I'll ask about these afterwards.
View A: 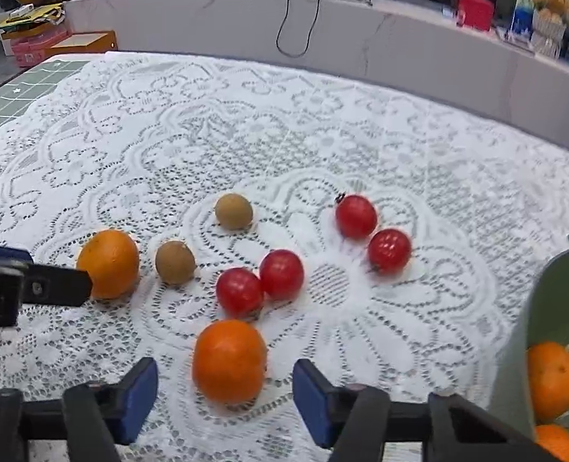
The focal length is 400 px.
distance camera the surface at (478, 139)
17.2 inches
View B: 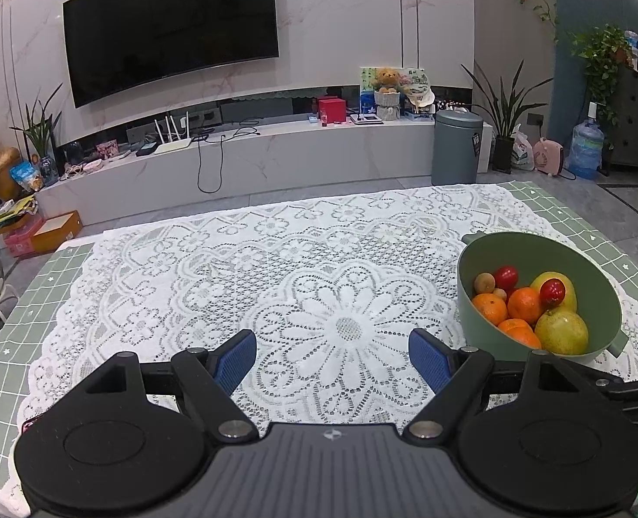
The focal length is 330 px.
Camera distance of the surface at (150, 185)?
61.0 inches
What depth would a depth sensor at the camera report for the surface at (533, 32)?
57.0 inches
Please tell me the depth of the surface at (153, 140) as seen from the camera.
63.7 inches
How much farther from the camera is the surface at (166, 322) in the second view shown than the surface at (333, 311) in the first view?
5.1 inches
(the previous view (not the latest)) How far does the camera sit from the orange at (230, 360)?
7.4 inches
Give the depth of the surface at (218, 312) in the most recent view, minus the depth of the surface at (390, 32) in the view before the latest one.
-37.6 inches
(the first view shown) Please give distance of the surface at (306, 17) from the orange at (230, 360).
59.9 inches
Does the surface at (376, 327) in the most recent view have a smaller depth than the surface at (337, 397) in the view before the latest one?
no
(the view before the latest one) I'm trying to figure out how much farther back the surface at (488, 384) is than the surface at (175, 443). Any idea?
1.3 inches
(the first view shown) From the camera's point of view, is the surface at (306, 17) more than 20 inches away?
yes
